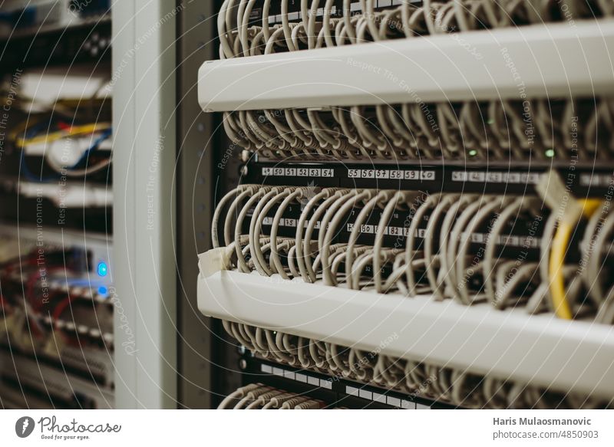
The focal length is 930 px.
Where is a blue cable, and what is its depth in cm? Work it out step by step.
Position in the image: (72, 167)
Opposite edges: (24, 174), (112, 133)
Apparent size = sqrt((112 - 24)^2 + (174 - 133)^2) = 97 px
Actual size ≈ 10.9 cm
Distance from the camera = focal length * actual size / apparent size = 930 * 10.9 / 97 = 104.5 cm
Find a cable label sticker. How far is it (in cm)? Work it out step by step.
Position in the image: (391, 174)
Opposite edges: (348, 173), (434, 175)
Apparent size = sqrt((434 - 348)^2 + (175 - 173)^2) = 86 px
Actual size ≈ 7.7 cm
Distance from the camera = focal length * actual size / apparent size = 930 * 7.7 / 86 = 83.3 cm
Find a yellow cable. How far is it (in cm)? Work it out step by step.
Position in the image: (560, 257)
Opposite edges: (554, 310), (579, 200)
Apparent size = sqrt((579 - 554)^2 + (310 - 200)^2) = 113 px
Actual size ≈ 8.4 cm
Distance from the camera = focal length * actual size / apparent size = 930 * 8.4 / 113 = 69.1 cm
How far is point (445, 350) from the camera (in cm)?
73.1
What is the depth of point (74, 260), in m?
1.092
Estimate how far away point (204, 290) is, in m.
0.890
